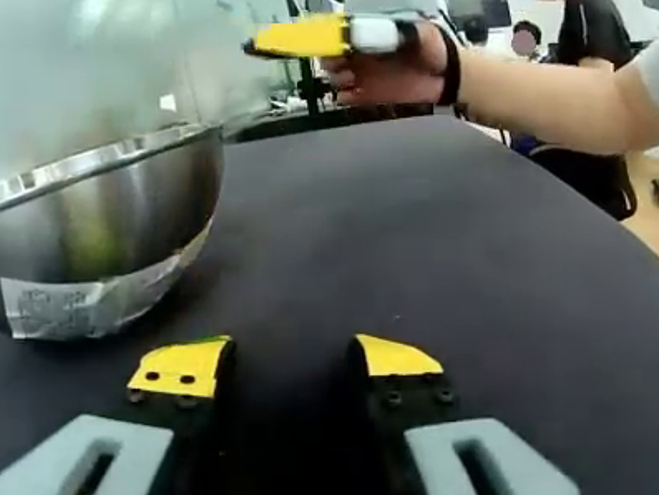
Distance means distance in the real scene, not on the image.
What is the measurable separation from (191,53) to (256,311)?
1202 millimetres

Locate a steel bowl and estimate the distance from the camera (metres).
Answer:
[63,226], 0.092 metres

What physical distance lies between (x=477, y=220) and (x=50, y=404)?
0.931 ft

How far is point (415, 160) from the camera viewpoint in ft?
1.339

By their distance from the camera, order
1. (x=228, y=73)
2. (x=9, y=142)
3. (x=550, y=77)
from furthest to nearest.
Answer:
(x=228, y=73), (x=9, y=142), (x=550, y=77)

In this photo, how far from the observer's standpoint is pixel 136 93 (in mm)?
777

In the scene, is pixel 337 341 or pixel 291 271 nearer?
pixel 337 341

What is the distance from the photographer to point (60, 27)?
0.472m

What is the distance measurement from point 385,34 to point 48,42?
2.325 ft

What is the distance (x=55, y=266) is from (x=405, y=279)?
0.170 m

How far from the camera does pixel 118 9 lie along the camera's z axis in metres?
0.640

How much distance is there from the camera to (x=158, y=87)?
872mm

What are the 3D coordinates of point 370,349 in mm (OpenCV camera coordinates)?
(14, 32, 108)

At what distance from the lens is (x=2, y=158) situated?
15.73 inches

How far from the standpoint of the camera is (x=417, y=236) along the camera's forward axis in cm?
24.0

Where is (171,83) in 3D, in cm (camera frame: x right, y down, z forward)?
(-49.0, -51.0, 93.8)

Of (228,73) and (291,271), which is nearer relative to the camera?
(291,271)

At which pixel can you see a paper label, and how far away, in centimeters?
[88,304], 11.1 centimeters

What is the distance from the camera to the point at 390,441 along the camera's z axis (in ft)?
0.230
